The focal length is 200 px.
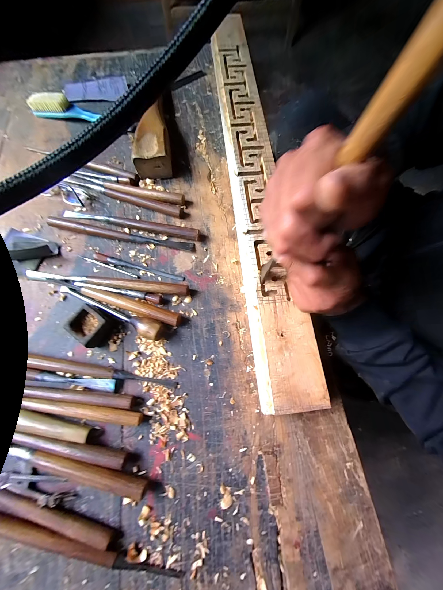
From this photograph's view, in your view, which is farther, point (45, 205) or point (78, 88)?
point (78, 88)

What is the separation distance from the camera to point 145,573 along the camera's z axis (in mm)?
227

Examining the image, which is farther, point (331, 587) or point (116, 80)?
point (116, 80)

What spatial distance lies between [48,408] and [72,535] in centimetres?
14.0

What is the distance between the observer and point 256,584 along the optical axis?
0.729 ft

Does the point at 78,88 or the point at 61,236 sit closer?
the point at 61,236

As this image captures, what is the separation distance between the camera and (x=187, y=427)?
26.6 centimetres

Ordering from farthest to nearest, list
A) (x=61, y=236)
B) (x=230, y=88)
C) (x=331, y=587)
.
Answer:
1. (x=230, y=88)
2. (x=61, y=236)
3. (x=331, y=587)

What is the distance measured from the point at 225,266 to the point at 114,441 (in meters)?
0.290

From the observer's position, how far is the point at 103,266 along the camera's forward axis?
1.103ft

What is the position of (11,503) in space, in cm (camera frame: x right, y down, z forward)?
(-24.8, 24.7, 23.8)

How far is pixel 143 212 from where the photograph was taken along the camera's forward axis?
37.1 cm

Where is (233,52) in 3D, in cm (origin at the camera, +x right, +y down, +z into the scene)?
(2.9, -57.1, 47.3)

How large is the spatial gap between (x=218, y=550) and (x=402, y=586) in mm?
804

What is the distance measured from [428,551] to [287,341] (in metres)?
0.936

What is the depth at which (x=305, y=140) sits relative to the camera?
5.53 inches

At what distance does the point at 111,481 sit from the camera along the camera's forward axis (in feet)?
0.767

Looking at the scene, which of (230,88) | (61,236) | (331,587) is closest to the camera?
(331,587)

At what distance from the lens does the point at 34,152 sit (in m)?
0.412

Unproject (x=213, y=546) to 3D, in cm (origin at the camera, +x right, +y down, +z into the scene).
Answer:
(-0.9, 29.0, 23.2)

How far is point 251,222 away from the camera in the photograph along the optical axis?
0.327 metres

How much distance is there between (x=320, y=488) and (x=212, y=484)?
132mm

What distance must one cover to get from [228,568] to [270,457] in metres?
0.119
